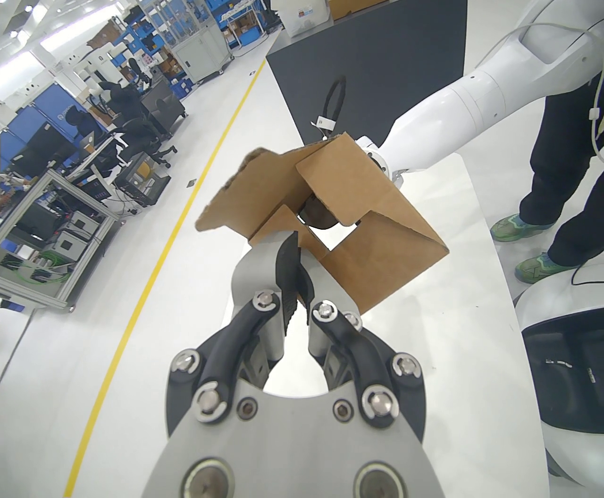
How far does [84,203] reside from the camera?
96.70 inches

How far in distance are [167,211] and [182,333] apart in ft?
4.864

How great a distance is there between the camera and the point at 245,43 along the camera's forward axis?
528.8 cm

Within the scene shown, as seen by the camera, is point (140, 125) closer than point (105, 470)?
No

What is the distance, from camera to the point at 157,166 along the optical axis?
3.128m

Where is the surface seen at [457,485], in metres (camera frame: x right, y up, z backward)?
(0.225, -0.324, -0.273)

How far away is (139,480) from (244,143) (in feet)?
9.267

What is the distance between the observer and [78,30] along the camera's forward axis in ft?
15.652

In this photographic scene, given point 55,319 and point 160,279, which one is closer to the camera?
point 160,279

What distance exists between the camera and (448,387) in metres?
0.336

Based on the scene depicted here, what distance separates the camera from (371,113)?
3.285 ft

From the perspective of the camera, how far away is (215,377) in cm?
7.0

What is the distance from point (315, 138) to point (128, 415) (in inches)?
78.25

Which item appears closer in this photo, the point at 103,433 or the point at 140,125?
the point at 103,433

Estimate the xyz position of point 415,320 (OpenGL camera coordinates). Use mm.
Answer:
(221, -125, -403)

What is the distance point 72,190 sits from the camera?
2.259m

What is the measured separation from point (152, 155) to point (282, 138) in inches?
82.59

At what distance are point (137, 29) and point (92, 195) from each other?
6.192m

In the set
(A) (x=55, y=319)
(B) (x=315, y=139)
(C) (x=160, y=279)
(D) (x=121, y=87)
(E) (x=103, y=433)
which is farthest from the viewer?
(D) (x=121, y=87)

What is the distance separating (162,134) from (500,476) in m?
4.635

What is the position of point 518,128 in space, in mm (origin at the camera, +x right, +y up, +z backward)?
(1367, 745, -1249)

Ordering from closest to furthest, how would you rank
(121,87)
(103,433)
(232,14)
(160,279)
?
(103,433), (160,279), (121,87), (232,14)

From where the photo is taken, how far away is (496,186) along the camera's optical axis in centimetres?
114.4
